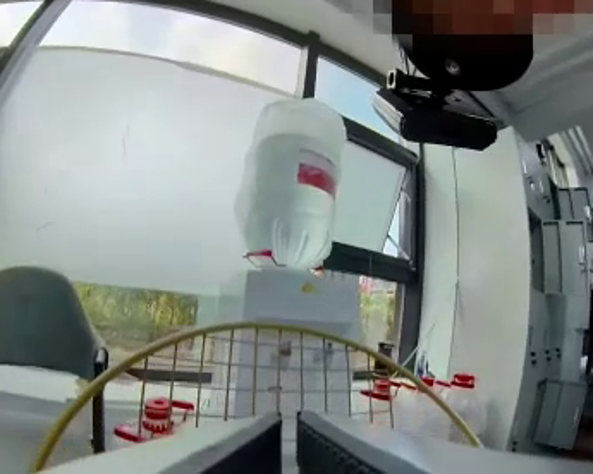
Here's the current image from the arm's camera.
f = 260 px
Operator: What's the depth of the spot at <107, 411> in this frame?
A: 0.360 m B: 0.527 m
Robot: B
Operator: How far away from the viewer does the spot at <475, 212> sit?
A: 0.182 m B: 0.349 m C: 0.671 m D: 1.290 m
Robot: D
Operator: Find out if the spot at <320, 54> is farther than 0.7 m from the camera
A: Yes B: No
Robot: A
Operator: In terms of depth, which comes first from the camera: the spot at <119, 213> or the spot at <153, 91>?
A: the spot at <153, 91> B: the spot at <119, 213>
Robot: B
